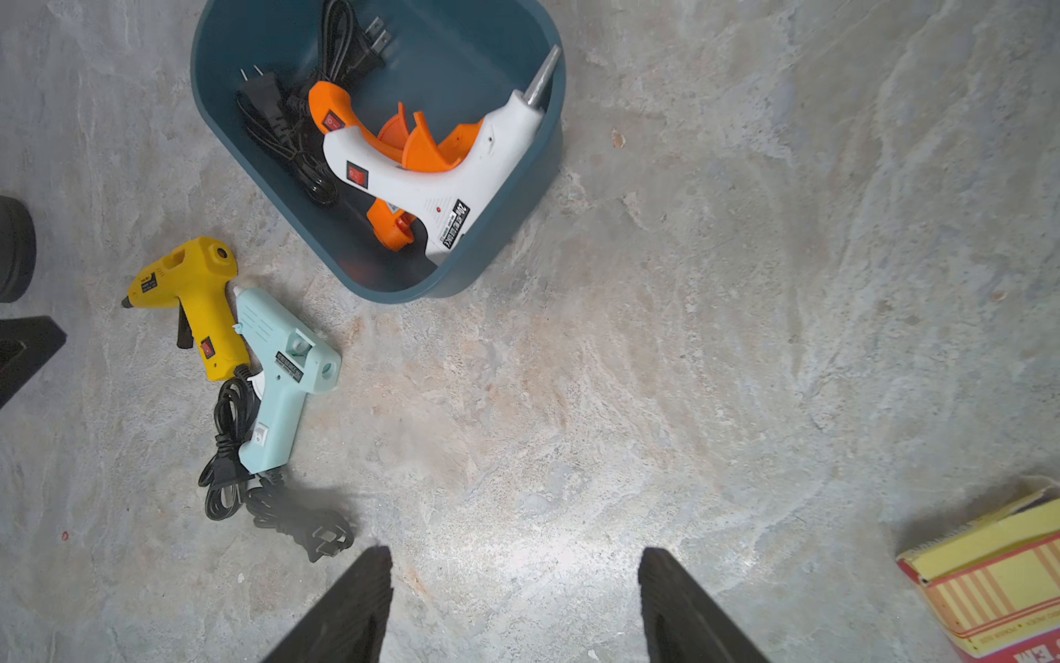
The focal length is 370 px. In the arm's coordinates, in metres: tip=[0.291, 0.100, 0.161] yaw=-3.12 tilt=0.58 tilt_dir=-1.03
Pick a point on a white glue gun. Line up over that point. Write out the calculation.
White glue gun: at (447, 199)
Going straight down, the gripper lands at: (589, 443)
Gap right in the image ≈ -0.075 m
Gap up in the image ≈ 0.136 m
Image right, in the arm's axes = (cos(yaw), sin(yaw)) = (cos(-3.12), sin(-3.12)) = (-1.000, -0.022)
Image up, in the arm's axes = (-sin(yaw), cos(yaw)) = (0.022, -1.000)
Move = gap right · image right + gap up · image up = -0.075 · (-1.000, -0.022) + 0.136 · (0.022, -1.000) = (0.078, -0.134) m
Goal = tip + move = (0.291, 0.100) + (0.078, -0.134) = (0.369, -0.034) m
Distance to move = √(0.078² + (-0.134)²) = 0.155 m
Already lined up (within 0.02 m)? 0.155 ≥ 0.02, so no
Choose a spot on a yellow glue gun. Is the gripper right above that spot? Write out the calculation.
Yellow glue gun: at (182, 282)
Going straight down, the gripper lands at: (589, 443)
Gap right in the image ≈ -0.341 m
Gap up in the image ≈ 0.111 m
Image right, in the arm's axes = (cos(yaw), sin(yaw)) = (cos(-3.12), sin(-3.12)) = (-1.000, -0.022)
Image up, in the arm's axes = (-sin(yaw), cos(yaw)) = (0.022, -1.000)
Move = gap right · image right + gap up · image up = -0.341 · (-1.000, -0.022) + 0.111 · (0.022, -1.000) = (0.343, -0.103) m
Goal = tip + move = (0.291, 0.100) + (0.343, -0.103) = (0.634, -0.003) m
Distance to move = √(0.343² + (-0.103)²) = 0.358 m
Lined up (within 0.02 m)? 0.358 ≥ 0.02, so no
